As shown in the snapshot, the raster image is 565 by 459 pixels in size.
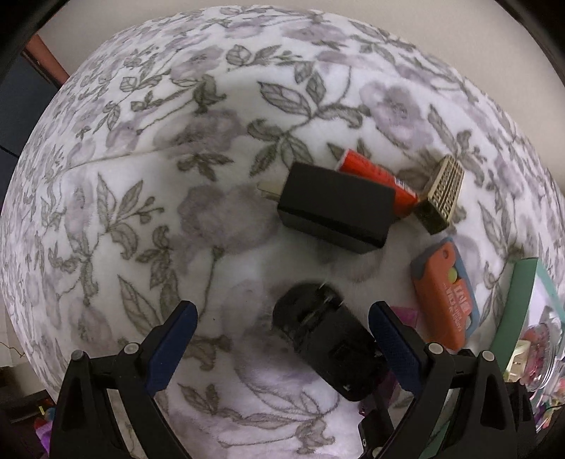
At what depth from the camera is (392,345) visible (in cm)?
8.0

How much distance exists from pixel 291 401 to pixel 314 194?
0.126m

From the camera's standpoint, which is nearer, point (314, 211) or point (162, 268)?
point (314, 211)

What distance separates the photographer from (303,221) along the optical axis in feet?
0.332

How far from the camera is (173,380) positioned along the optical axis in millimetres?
117

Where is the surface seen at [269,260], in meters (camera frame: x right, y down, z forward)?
(-0.007, 0.011, 0.127)

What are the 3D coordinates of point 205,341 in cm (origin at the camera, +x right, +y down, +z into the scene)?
(-4.8, 6.3, 12.1)

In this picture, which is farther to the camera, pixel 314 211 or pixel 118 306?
pixel 118 306

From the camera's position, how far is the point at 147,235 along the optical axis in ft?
0.434

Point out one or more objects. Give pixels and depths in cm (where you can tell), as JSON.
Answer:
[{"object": "black charger block", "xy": [335, 212], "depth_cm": 9.2}, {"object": "box", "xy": [516, 311]}, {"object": "red tube", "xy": [378, 175], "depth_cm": 10.9}, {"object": "black plug adapter", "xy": [328, 350], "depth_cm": 9.4}, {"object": "floral cloth", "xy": [148, 198], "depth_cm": 13.6}, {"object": "gold patterned case", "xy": [440, 192], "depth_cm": 9.8}]

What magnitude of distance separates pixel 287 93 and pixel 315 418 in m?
0.242

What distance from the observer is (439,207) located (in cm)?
9.2

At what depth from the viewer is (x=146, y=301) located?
0.413ft

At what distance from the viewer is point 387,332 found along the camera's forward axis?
8.6cm

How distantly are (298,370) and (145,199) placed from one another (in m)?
0.158

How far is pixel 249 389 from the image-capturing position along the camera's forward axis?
0.116m

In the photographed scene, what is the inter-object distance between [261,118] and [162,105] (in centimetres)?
10.4

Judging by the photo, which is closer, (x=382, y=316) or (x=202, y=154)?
(x=382, y=316)
